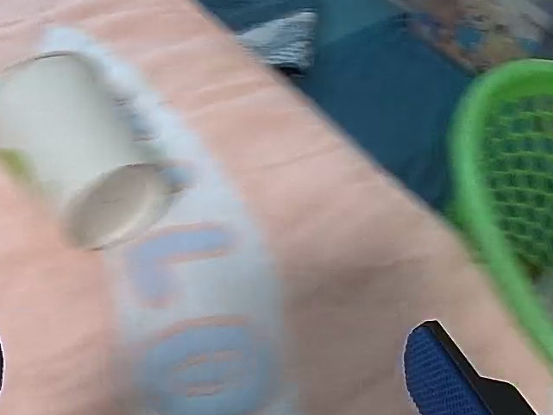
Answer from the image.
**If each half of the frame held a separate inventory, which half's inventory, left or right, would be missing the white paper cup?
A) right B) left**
A

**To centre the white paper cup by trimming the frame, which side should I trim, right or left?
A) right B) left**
A

